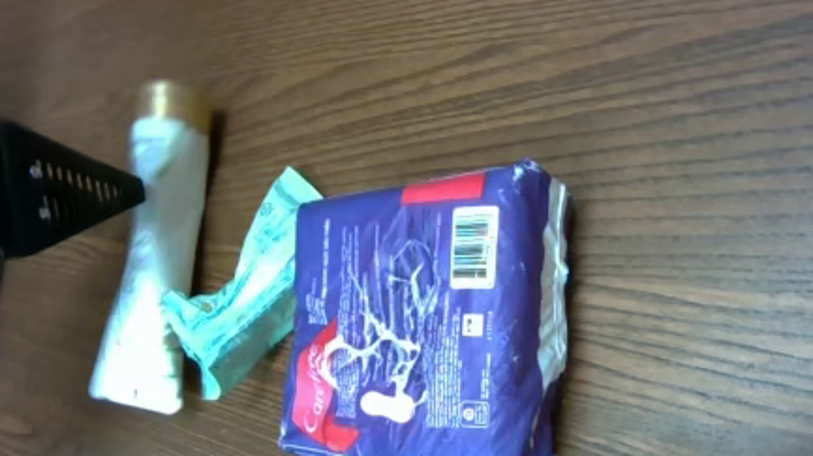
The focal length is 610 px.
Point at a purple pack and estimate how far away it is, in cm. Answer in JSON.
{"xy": [429, 259], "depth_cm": 24.8}
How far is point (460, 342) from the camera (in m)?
0.237
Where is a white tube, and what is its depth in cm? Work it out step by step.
Pixel: (138, 368)
Edges: (134, 406), (185, 89)
Apparent size = sqrt((185 - 134)**2 + (406 - 89)**2) = 321 px
Actual size ~ 21.2 cm
Distance = focal length * actual size / apparent size = 610 * 21.2 / 321 = 40.3 cm
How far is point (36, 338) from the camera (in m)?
0.516
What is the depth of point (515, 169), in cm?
23.7
